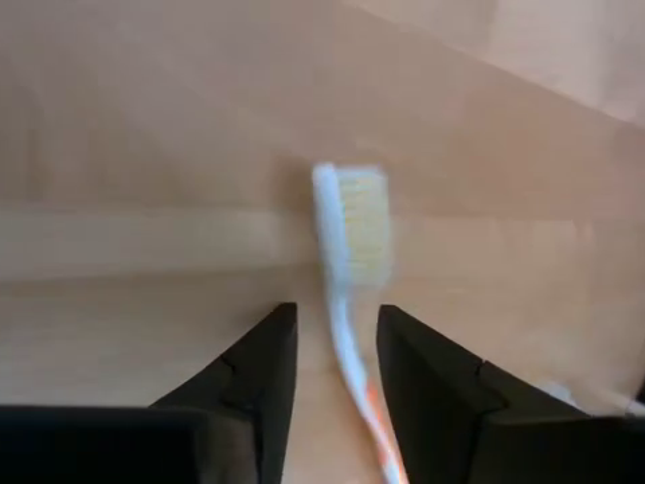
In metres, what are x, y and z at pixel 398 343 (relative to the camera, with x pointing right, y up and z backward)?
(0.015, -0.020, -0.088)

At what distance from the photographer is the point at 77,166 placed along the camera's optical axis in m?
0.07

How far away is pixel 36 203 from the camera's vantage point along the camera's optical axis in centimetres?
7.0

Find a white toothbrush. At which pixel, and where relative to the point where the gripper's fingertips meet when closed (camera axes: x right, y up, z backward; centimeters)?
[348,230], offset (0.4, 2.3, -0.7)

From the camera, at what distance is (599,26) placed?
0.552ft

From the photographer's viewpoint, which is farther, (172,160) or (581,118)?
(581,118)

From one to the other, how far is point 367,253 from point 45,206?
0.264 ft

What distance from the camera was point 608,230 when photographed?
0.770ft

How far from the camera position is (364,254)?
0.405 ft

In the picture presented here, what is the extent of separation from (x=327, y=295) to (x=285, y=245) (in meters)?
0.02

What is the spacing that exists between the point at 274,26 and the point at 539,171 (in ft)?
0.41

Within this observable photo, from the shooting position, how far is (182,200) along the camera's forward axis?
0.09 m

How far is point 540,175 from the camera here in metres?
0.17

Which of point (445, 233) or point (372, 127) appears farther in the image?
point (445, 233)

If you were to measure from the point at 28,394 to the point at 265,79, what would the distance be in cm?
7.6

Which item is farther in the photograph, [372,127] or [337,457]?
[337,457]

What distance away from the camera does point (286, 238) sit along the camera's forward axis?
10.4 cm

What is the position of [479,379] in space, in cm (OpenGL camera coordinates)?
(2.4, -2.1, -6.8)
